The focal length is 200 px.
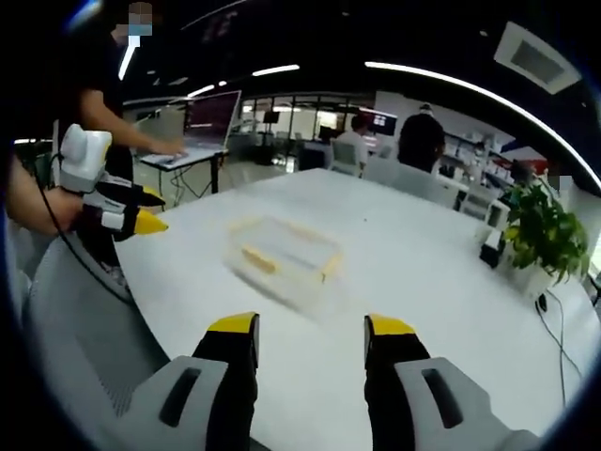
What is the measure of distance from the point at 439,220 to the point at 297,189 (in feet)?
2.02

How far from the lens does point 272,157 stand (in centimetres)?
514.2

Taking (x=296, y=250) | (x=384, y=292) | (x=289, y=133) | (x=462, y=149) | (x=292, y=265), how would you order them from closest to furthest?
(x=384, y=292) < (x=292, y=265) < (x=296, y=250) < (x=462, y=149) < (x=289, y=133)

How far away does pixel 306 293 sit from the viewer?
312mm

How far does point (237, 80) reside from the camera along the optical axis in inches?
161.63

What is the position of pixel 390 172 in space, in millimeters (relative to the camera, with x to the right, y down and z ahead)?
(491, -341, 1096)

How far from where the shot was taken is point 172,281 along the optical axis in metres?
0.28

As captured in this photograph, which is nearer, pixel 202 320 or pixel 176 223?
pixel 202 320

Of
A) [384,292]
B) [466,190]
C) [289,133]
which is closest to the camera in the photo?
[384,292]

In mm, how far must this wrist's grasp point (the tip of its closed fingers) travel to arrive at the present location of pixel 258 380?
143

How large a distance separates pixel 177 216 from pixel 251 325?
53.6 cm

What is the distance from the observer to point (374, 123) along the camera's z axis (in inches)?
115.62

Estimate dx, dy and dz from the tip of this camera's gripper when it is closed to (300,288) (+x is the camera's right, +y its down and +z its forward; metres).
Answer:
(-0.025, 0.044, 0.192)

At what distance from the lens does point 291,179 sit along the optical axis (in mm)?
934

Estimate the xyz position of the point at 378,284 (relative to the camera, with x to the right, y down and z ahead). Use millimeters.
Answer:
(132, 103, 348)

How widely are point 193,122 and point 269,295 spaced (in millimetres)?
880

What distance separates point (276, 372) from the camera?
18.6cm

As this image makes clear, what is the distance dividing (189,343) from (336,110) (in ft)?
19.99

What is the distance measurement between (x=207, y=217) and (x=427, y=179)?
3.721 ft

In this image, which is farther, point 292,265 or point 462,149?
point 462,149

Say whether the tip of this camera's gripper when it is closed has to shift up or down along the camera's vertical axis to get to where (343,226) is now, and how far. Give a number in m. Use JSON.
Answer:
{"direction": "up", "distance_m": 0.061}

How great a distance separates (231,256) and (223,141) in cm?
49.9

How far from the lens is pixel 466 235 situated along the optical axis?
0.61 m

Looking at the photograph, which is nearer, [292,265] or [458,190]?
[292,265]

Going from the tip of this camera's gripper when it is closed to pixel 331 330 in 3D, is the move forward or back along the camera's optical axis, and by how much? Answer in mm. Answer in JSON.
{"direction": "forward", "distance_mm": 124}

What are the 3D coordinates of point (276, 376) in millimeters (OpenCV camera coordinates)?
(-37, 170, 182)

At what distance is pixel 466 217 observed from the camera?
32.57 inches
